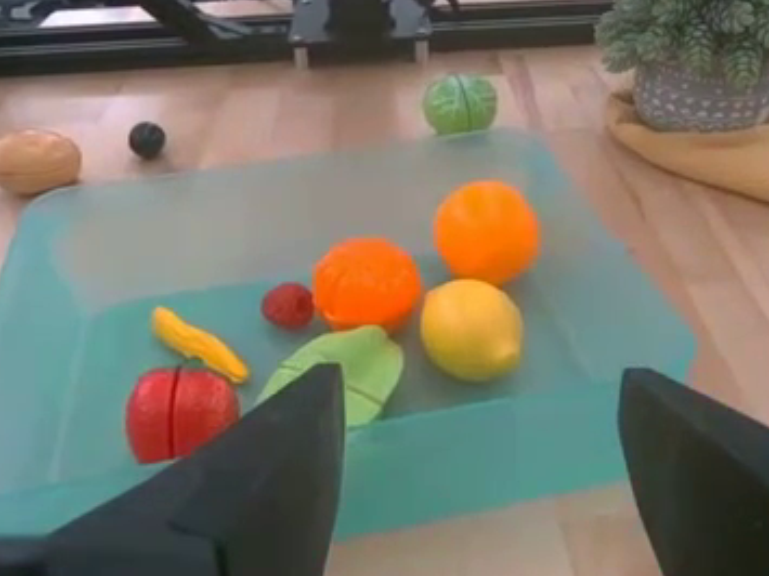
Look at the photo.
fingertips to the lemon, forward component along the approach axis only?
17.7 cm
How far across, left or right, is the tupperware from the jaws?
16.4 cm to the left
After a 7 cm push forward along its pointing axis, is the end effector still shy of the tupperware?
yes
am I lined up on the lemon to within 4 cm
no
